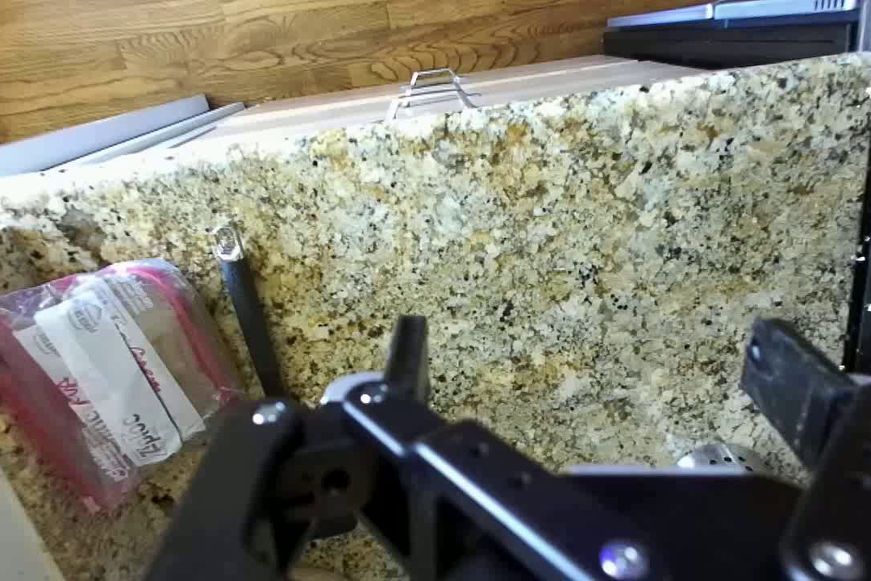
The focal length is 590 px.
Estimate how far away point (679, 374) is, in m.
0.616
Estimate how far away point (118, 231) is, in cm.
50.6
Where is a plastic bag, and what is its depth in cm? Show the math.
Pixel: (93, 348)
Edge pixels: (48, 283), (177, 449)
Span in the image = sqrt((177 - 48)**2 + (449 - 283)**2) = 210 px
Actual span ~ 17.0 cm
Distance = focal length * actual span / span in the image = 590 * 17.0 / 210 = 47.8 cm
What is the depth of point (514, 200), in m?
0.528
